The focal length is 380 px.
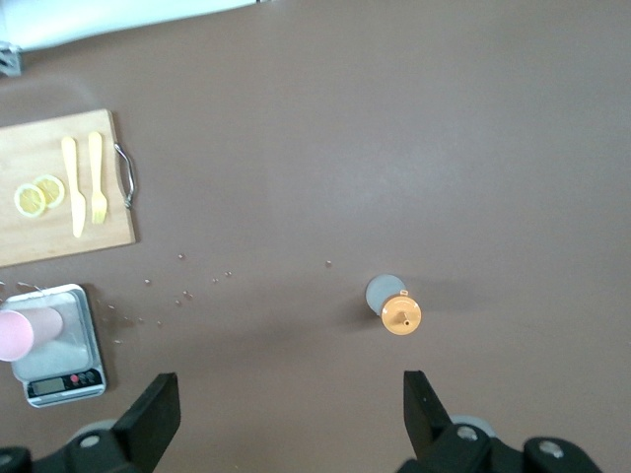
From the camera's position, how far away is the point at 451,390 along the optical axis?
2.201 feet

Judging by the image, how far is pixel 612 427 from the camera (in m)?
0.661

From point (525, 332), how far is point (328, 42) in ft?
1.997

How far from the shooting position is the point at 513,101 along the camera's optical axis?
0.645 meters

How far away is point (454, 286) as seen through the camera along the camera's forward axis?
663 mm

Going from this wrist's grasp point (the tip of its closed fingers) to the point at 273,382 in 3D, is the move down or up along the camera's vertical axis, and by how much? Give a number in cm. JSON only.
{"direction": "down", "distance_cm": 20.0}

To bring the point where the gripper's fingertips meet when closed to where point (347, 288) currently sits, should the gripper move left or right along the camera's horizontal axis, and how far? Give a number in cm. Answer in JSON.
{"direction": "right", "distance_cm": 6.3}

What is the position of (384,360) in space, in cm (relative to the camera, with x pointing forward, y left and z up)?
(67.3, -11.7, -21.6)

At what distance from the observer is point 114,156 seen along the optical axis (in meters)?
0.666

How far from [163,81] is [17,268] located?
0.435 meters

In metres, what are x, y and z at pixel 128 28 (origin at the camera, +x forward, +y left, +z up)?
(0.668, 0.335, 0.372)

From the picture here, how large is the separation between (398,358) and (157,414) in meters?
0.598

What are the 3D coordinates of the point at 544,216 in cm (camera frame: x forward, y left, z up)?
(65.1, -39.0, 3.7)

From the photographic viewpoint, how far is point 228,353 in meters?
0.685

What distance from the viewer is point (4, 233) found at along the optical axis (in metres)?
0.670

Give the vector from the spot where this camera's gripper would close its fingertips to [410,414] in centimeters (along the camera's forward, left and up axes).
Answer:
(-1.7, -4.7, -0.8)

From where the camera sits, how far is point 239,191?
67.2 centimetres

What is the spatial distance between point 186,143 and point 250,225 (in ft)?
0.603

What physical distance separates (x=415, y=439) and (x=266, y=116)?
615 millimetres

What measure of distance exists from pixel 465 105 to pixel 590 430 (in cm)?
60.6

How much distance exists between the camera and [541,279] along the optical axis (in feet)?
2.151

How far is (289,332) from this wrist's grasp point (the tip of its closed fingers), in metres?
0.527
